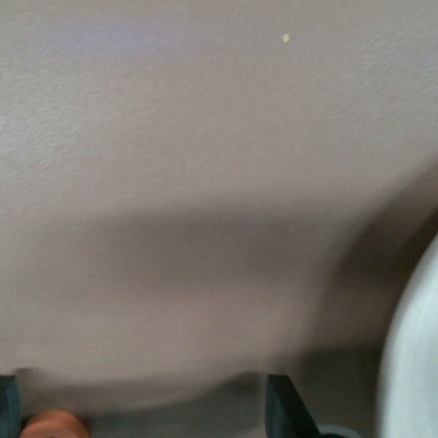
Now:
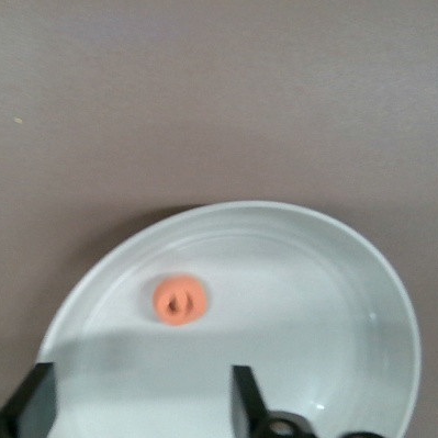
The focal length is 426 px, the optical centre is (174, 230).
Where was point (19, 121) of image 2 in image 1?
[287, 38]
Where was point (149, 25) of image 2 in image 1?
out of view
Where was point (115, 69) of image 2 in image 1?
out of view
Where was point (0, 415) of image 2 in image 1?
on the gripper
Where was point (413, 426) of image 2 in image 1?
out of view
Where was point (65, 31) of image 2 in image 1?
out of view
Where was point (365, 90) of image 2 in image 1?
out of view
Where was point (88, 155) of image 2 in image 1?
[384, 71]
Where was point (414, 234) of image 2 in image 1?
out of view
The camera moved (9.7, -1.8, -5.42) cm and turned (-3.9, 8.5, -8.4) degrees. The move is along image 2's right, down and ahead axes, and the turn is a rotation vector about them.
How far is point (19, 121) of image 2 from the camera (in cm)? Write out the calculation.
Match in image 1: (287, 38)
Lens distortion: small
With the camera's turn undone = (287, 38) rotated by (3.9, -8.5, 8.4) degrees = (253, 23)
Parallax in x = 253 - 19 = 234 px
Pixels from centre = 253 - 174 = 79 px
Depth = (focal length * move right - pixels from centre * move ahead) / parallax = (426 * 9.7 - 79 * (-5.42)) / 234 = (4132.2 - (-428.18)) / 234 = 4560.38 / 234 = 19.5 cm
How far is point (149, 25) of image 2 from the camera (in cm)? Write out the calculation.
Match in image 1: out of view, so can't triangulate
Depth by eye ~ 19.4 cm
